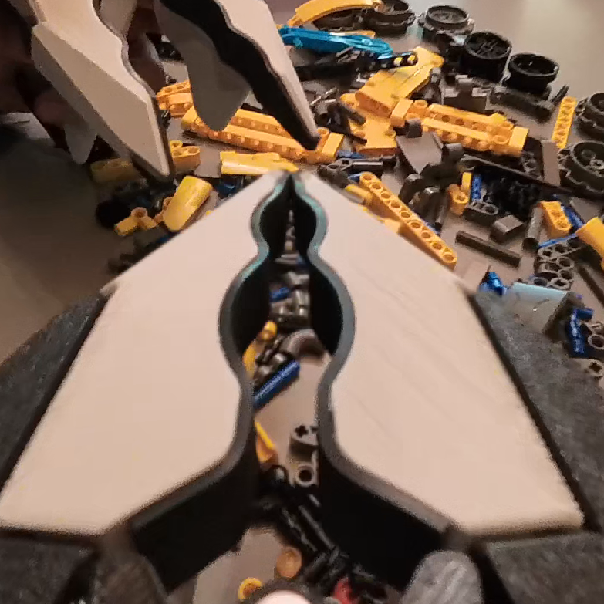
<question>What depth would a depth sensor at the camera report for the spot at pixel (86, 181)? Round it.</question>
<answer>31 cm.</answer>
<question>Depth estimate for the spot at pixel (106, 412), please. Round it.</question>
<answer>8 cm.</answer>
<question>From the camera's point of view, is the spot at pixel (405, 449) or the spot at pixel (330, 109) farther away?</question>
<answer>The spot at pixel (330, 109).</answer>
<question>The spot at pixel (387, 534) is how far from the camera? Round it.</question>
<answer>7 cm.</answer>
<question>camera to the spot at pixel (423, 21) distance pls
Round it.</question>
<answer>43 cm.</answer>
